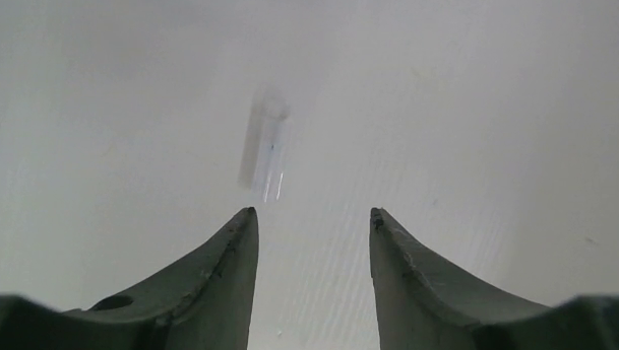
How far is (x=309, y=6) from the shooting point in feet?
0.656

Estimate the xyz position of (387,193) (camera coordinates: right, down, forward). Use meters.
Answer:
(0.041, 0.010, 0.229)

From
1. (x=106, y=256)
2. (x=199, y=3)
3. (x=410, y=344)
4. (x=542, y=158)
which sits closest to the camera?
(x=410, y=344)

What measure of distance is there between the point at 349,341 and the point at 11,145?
0.196 m

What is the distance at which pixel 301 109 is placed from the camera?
21.1cm

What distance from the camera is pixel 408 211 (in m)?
0.233

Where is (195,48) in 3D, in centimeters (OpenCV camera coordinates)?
(-5.2, -5.8, 19.7)

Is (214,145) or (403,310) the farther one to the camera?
(214,145)

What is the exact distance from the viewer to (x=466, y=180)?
0.767ft

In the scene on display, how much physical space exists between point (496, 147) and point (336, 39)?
0.341ft

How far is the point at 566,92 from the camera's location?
0.230 metres

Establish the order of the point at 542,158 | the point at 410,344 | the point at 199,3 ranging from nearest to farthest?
the point at 410,344 < the point at 199,3 < the point at 542,158

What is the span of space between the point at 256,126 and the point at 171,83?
0.142 feet

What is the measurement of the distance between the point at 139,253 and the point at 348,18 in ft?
0.499

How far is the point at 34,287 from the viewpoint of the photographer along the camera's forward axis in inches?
8.41

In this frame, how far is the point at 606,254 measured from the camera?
10.25 inches

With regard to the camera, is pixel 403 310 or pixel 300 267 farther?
pixel 300 267

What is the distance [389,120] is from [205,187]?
3.82 inches

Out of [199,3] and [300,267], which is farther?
[300,267]

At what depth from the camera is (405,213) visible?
0.765 feet

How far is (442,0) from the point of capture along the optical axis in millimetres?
208

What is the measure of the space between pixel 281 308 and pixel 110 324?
20.1 centimetres

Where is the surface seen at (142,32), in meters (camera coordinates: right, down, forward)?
(-0.074, -0.063, 0.192)
